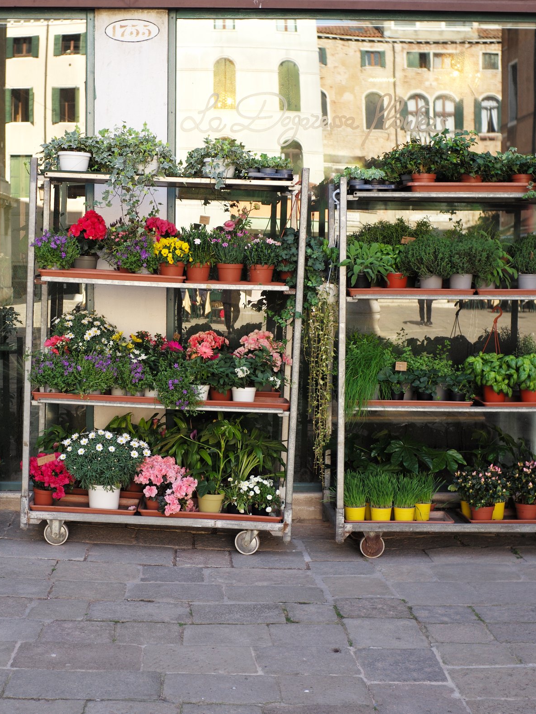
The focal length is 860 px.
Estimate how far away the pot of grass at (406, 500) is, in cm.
524.2
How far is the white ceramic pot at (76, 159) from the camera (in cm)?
519.5
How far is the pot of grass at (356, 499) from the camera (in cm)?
527.0
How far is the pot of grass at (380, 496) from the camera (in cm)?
524.2
